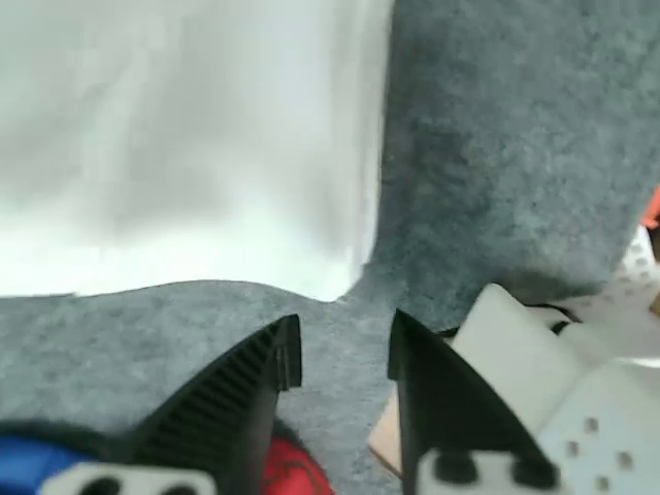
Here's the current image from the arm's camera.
In camera coordinates, pixel <355, 253> has a depth of 6.7 inches.
In camera coordinates, pixel <175, 380> has a depth of 6.9 inches.
The depth of the white shirt at pixel <187, 134> is 5.4 inches.
Relative to the camera, pixel <491, 23> sits at a depth of 5.7 inches.
The depth of pixel <555, 125> is 6.6 inches.
The range from the camera to pixel <310, 78> is 5.4 inches.
In the real scene, pixel <555, 125> and the white shirt at pixel <187, 134> are separated by 5.0 inches, point to point.
